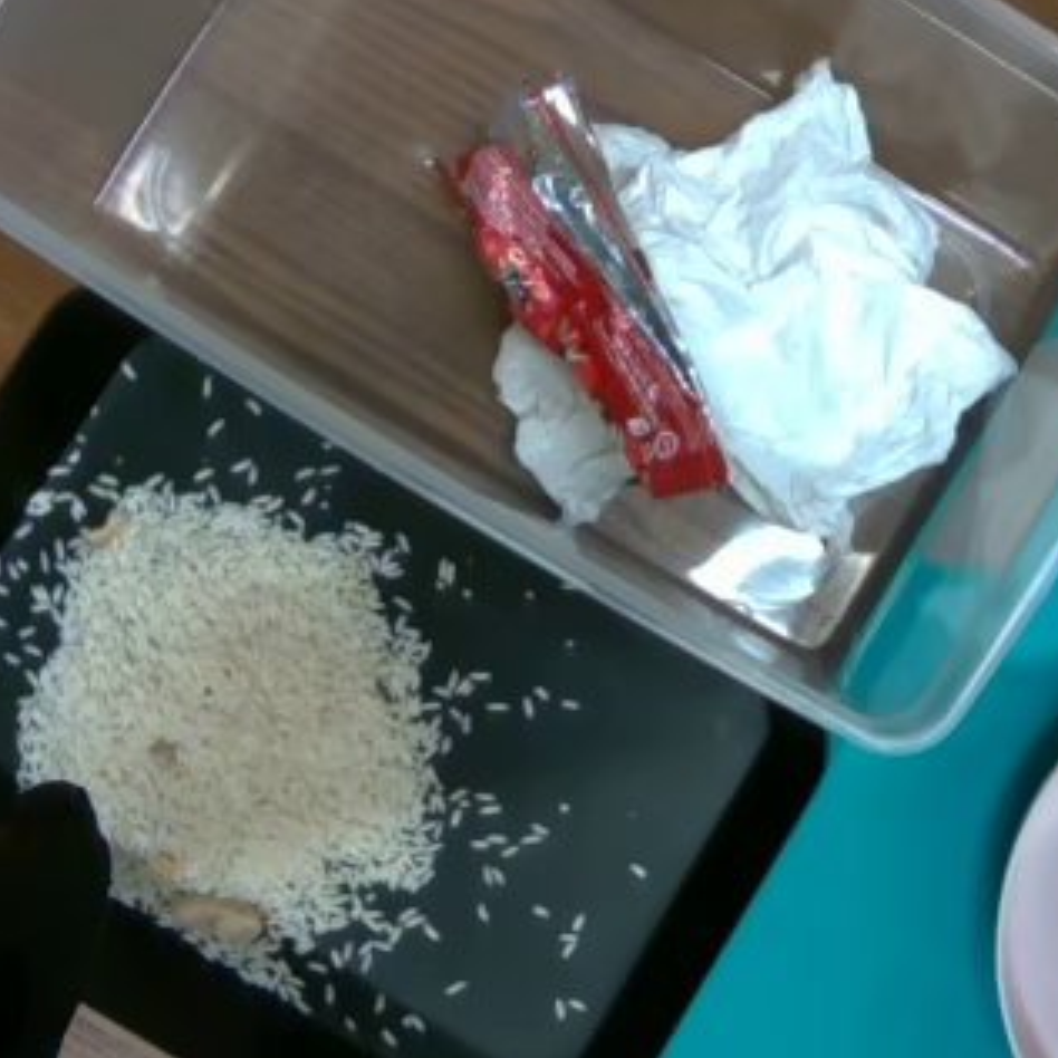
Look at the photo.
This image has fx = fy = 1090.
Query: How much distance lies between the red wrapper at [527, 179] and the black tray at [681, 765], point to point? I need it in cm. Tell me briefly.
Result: Estimated: 19.5 centimeters.
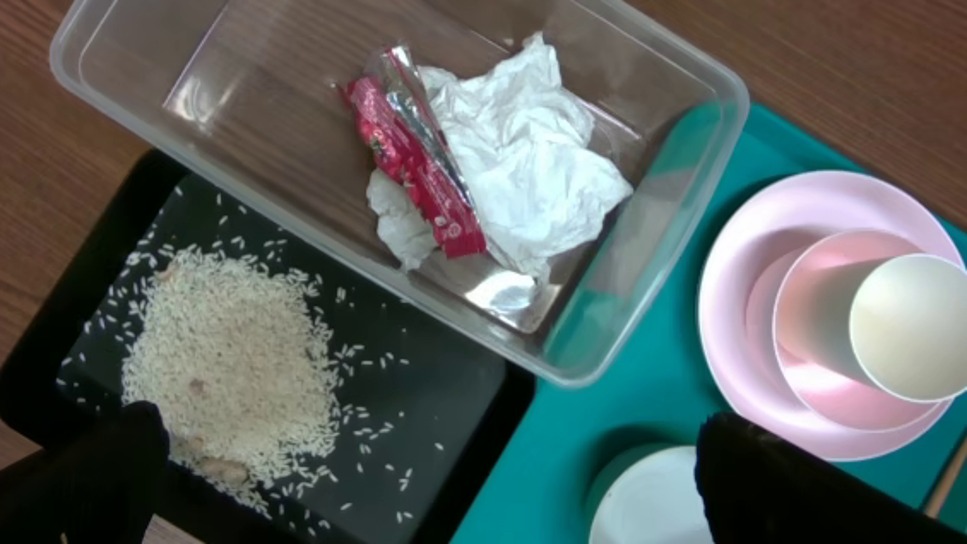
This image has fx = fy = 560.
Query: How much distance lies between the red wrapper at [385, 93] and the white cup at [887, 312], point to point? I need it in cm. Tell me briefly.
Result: Estimated: 29.3 centimeters.
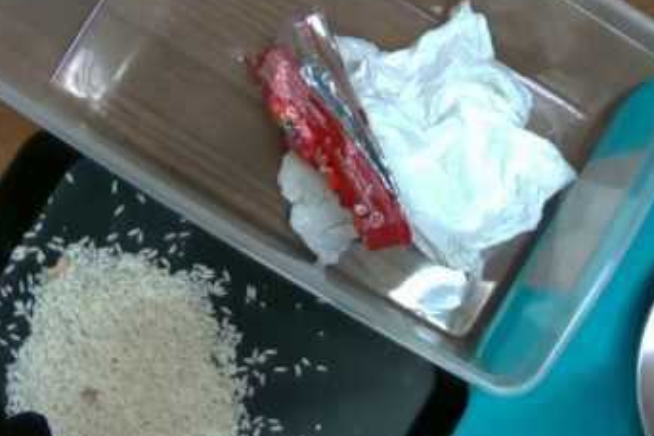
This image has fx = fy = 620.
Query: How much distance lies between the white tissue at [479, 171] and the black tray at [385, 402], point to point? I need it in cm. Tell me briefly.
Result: Estimated: 14.4 centimeters.
